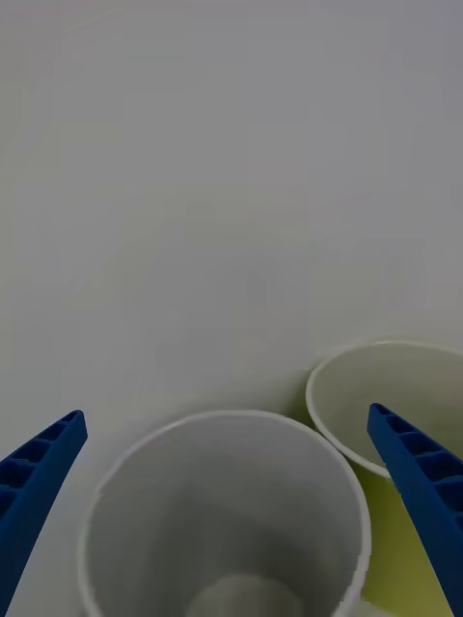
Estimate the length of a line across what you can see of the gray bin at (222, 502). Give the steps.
True size ≈ 20.5 cm
Edge pixels: (90, 513), (367, 513)
Apparent size = 367 − 90 = 277 px
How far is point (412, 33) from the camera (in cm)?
35.5
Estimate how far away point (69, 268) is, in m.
0.308
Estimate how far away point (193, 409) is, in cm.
39.4
